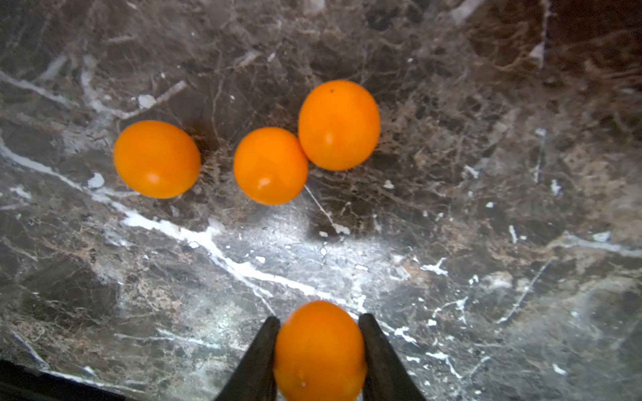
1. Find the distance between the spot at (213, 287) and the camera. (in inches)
6in.
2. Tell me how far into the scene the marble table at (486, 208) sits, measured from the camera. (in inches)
5in.
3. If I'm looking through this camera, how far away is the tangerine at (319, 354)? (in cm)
7cm.
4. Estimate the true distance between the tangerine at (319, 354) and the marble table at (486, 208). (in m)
0.11m.
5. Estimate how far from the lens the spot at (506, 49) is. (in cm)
10cm.
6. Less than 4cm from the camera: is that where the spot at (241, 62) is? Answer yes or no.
No.
